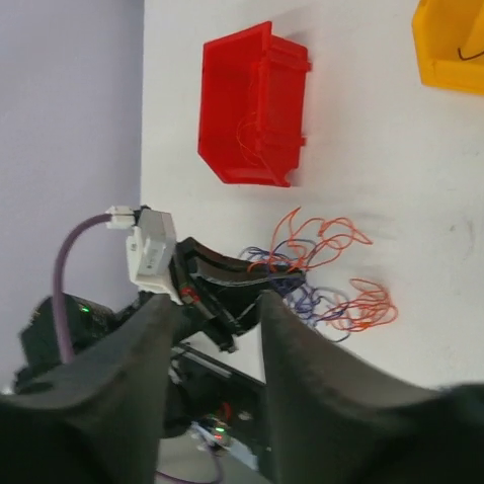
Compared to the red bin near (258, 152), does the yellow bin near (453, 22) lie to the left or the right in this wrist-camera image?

right

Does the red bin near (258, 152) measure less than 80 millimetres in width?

no

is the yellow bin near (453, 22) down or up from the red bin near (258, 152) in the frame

up

